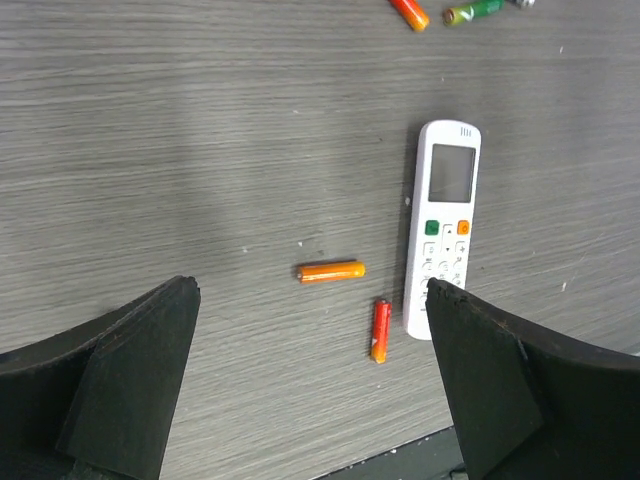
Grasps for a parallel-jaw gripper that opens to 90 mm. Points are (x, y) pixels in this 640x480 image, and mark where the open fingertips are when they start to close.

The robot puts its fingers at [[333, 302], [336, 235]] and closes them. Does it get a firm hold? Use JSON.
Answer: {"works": true}

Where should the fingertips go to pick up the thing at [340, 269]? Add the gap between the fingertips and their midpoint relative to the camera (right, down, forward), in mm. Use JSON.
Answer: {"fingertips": [[328, 246], [329, 293]], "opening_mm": 31, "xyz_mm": [5, 18, 249]}

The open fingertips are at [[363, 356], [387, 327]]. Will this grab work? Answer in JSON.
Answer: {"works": false, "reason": "slips"}

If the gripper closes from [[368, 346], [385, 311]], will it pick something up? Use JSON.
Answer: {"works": false, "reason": "too_narrow"}

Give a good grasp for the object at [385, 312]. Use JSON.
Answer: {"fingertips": [[357, 331], [395, 327]]}

